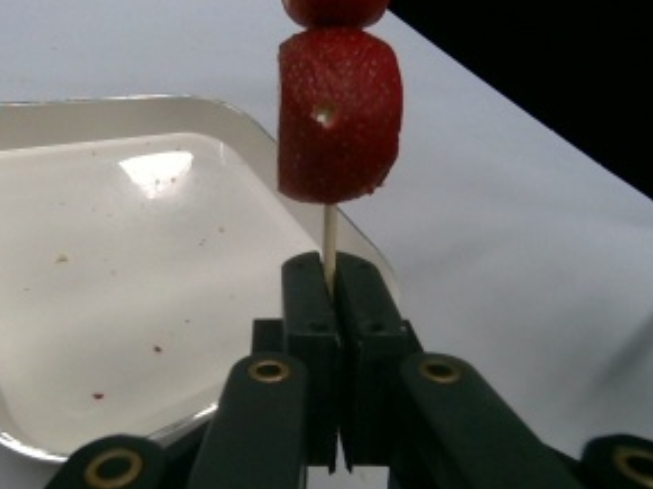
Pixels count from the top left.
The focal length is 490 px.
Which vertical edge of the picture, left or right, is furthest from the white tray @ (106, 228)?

right

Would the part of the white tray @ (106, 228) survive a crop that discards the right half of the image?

yes

